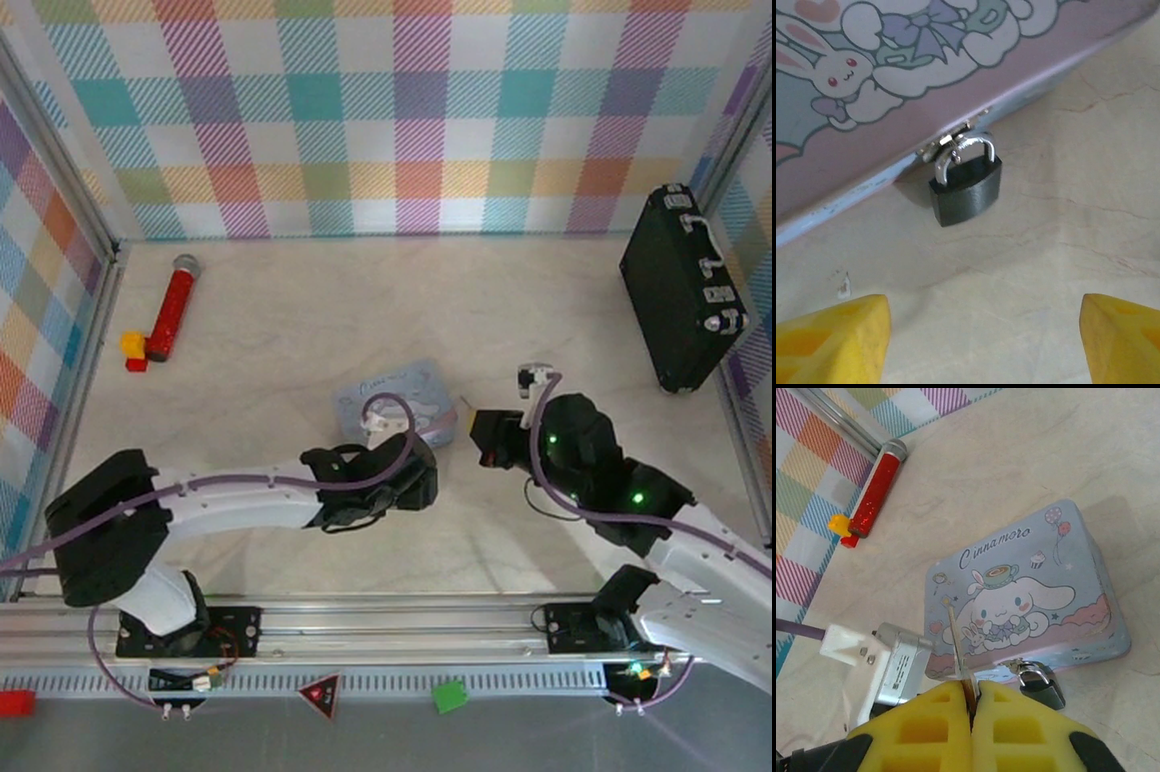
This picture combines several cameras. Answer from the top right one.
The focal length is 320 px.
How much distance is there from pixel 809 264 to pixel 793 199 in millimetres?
78

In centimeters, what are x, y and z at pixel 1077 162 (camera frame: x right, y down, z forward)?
(6.2, -1.6, 17.3)

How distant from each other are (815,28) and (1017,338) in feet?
0.492

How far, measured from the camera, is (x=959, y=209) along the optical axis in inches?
5.38

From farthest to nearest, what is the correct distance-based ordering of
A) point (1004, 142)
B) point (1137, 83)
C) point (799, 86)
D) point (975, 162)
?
point (1137, 83) > point (1004, 142) > point (975, 162) > point (799, 86)

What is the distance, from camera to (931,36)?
0.082 m

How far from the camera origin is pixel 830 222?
140 millimetres

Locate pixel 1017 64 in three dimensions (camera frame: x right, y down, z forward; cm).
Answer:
(1.4, -3.6, 8.7)

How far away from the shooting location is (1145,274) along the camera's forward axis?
0.177m

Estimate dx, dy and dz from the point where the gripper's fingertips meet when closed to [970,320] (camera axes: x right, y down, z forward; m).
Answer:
(-0.004, 0.026, 0.058)

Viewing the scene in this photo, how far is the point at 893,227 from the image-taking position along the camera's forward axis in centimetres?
14.6

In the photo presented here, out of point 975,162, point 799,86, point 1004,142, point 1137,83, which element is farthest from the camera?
point 1137,83

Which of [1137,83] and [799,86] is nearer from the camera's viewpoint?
[799,86]

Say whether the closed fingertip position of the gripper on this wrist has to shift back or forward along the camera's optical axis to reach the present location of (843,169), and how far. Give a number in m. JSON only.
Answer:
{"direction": "back", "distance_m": 0.019}

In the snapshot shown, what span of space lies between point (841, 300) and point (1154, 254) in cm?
17.0

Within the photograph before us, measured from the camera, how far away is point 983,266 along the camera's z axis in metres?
0.155

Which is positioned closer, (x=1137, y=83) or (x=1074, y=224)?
(x=1074, y=224)

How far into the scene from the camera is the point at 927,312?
146 mm

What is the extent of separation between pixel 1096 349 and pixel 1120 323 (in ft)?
0.054

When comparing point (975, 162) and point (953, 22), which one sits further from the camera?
point (975, 162)

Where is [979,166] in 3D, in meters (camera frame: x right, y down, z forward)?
(0.005, -0.010, 0.128)

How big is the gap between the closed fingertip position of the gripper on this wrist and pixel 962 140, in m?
0.057

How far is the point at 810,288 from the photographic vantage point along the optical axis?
5.34 inches

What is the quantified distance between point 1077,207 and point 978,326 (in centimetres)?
8.1

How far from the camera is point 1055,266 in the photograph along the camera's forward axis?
16.4 centimetres

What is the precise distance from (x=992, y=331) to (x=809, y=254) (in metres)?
0.091

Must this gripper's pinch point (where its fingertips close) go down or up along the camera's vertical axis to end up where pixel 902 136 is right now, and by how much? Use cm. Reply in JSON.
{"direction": "up", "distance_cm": 4.9}
